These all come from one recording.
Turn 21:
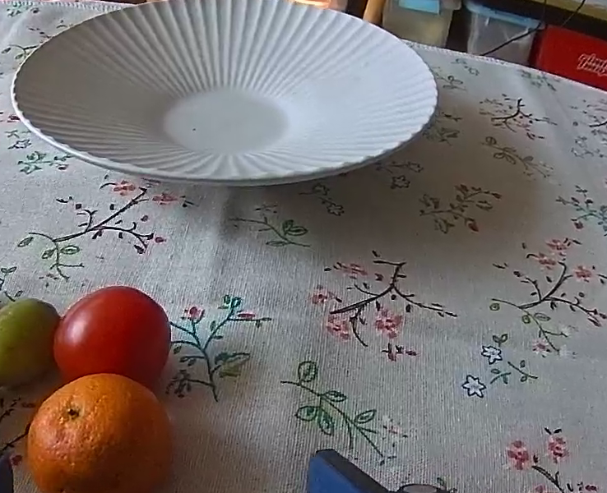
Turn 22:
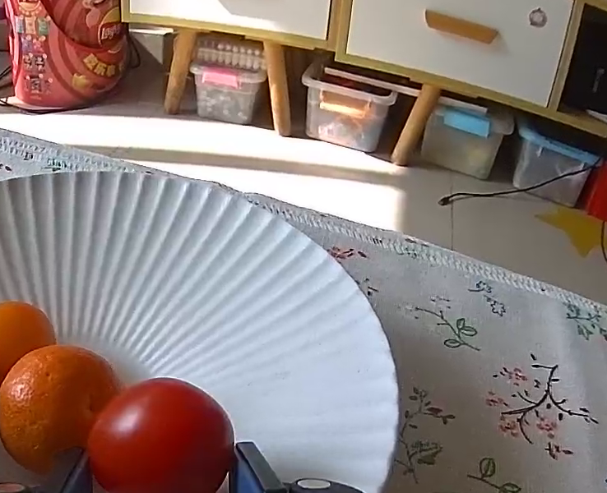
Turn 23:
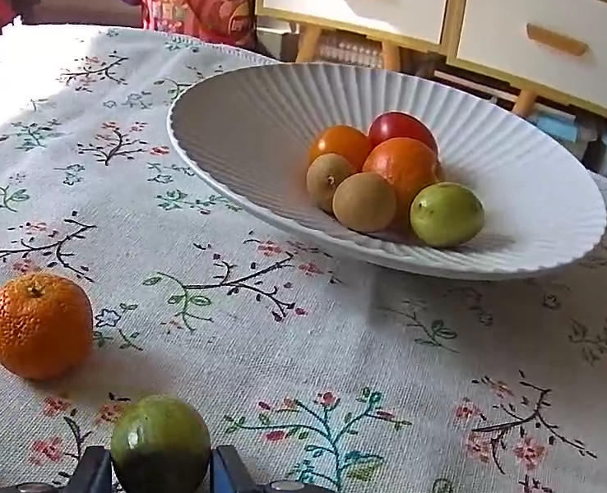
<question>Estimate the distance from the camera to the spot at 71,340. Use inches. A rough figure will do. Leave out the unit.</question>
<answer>7</answer>
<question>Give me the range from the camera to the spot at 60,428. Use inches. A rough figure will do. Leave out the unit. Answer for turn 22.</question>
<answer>6</answer>
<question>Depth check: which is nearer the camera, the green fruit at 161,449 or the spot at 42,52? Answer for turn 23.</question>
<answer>green fruit at 161,449</answer>
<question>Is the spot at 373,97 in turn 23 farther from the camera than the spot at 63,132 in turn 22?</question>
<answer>no</answer>
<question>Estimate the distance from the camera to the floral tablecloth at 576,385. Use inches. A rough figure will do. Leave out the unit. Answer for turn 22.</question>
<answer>10</answer>
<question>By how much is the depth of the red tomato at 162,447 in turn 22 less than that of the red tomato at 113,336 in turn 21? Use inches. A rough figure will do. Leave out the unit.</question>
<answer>2</answer>
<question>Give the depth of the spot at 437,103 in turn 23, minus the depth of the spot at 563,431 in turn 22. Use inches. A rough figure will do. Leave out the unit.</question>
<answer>5</answer>
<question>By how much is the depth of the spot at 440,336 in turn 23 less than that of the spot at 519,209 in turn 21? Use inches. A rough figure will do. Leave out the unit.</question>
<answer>3</answer>
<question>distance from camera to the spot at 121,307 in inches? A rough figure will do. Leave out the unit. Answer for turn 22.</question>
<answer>9</answer>
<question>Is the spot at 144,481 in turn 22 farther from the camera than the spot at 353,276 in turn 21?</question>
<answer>no</answer>
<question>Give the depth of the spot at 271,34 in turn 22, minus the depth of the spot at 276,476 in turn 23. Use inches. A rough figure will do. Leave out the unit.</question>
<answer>33</answer>
